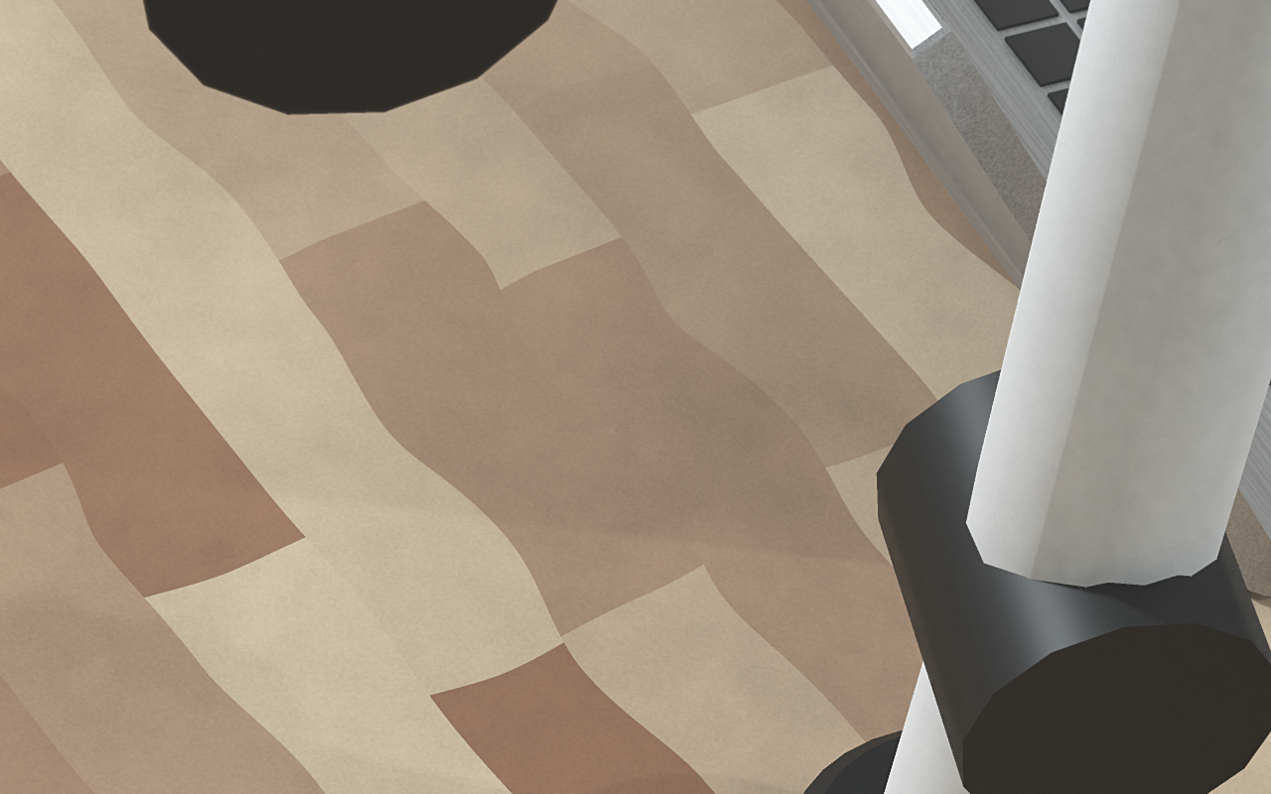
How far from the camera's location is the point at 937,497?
820 mm

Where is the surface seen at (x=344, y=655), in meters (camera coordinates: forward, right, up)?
(0.939, -0.056, -0.050)

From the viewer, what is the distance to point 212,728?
92.2cm

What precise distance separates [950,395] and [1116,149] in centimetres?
10.4

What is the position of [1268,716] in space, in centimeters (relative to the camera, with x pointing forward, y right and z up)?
(81.4, 10.6, -5.3)

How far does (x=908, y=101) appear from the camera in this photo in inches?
38.30

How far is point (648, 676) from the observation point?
947 millimetres

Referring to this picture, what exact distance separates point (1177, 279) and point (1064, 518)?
59 mm

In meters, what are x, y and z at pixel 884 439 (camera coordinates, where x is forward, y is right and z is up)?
(1.001, 0.051, -0.009)

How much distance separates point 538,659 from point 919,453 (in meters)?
0.142

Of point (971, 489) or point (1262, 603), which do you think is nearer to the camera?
point (971, 489)

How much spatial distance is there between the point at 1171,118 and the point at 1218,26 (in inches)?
0.80

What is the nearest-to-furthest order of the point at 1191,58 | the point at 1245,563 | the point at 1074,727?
the point at 1191,58 < the point at 1074,727 < the point at 1245,563

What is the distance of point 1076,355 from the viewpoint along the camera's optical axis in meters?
0.762

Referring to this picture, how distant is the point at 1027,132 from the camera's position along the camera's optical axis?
105.4 cm

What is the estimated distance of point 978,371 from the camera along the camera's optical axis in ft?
3.343

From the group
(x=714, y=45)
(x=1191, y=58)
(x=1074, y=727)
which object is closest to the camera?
(x=1191, y=58)

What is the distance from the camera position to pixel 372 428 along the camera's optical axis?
98.2 cm

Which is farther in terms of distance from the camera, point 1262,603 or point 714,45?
point 714,45

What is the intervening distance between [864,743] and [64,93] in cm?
24.8

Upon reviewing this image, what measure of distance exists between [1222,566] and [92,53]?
33.6 centimetres

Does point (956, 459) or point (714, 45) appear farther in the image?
point (714, 45)

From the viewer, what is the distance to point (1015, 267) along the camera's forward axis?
103.4cm
